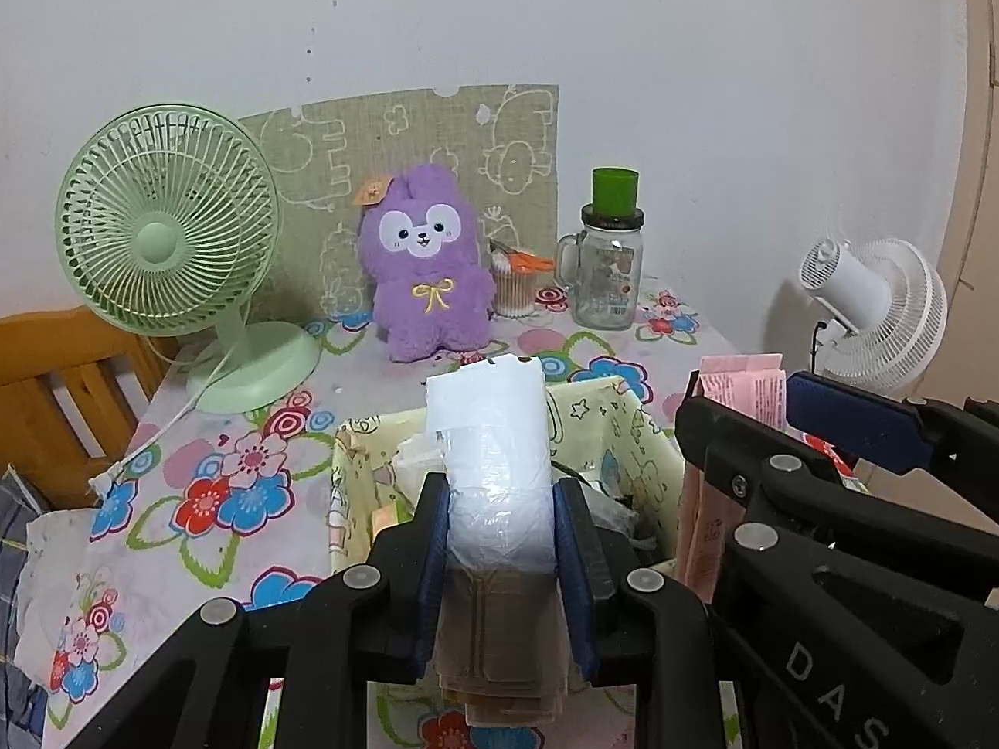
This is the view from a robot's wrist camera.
Hey, how wide's the purple plush toy near [420, 237]? Reply in plain English.
Probably around 0.123 metres.
Identify whichever of the purple plush toy near [420, 237] and the green desk fan near [167, 202] lies farther from the camera. Reply in plain English.
The purple plush toy, it's more distant.
Measure the straight-line distance from the purple plush toy near [420, 237] to the green desk fan near [167, 202]. Reply in plain English.
0.268 metres
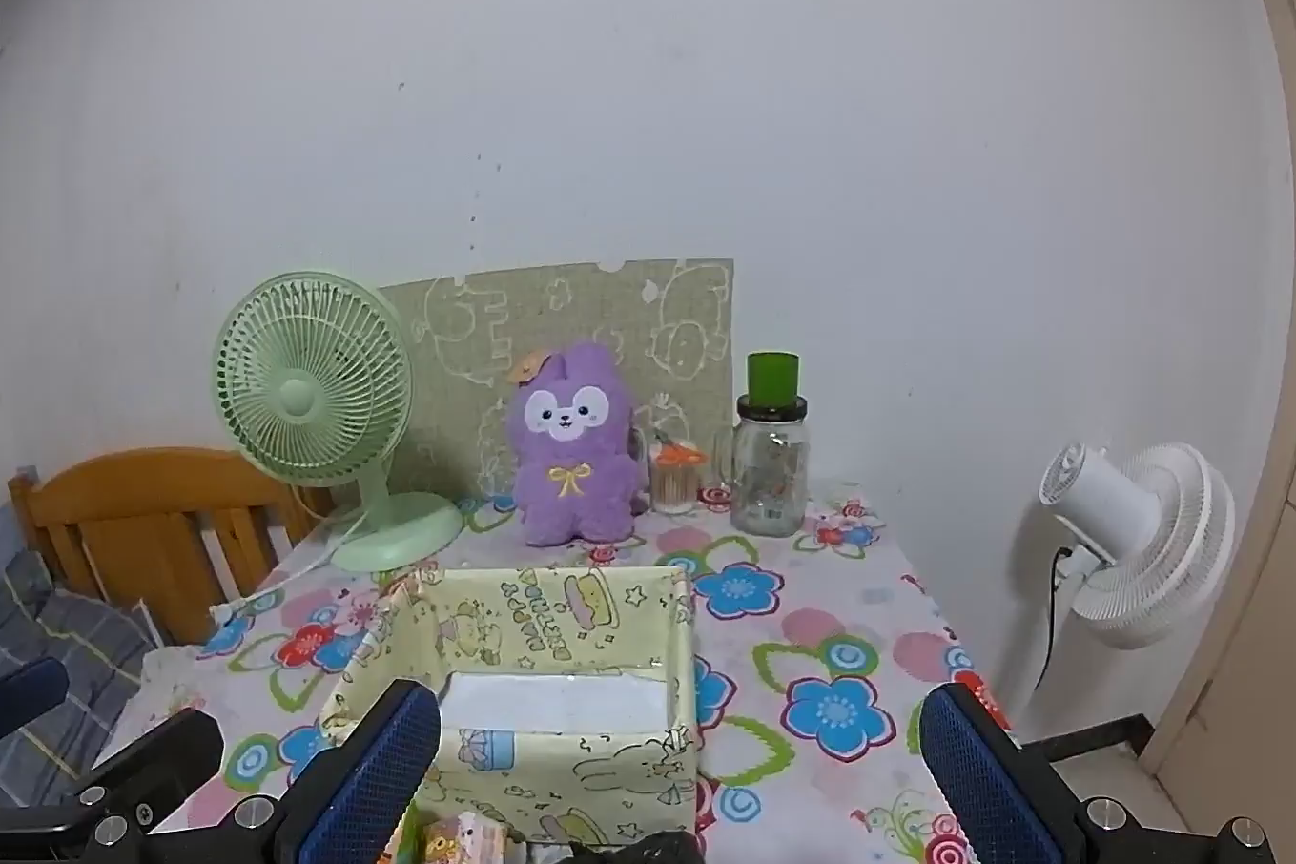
Hey, how wide's the purple plush bunny near [568, 420]? Reply in plain English.
Probably around 0.123 metres.
Identify whichever of the yellow paper-covered box near [558, 622] and the purple plush bunny near [568, 420] lies farther from the camera. Reply in plain English.
The purple plush bunny, it's more distant.
Measure the straight-line distance from the purple plush bunny near [568, 420] to the yellow paper-covered box near [558, 622]. Reply in plain English.
0.271 metres
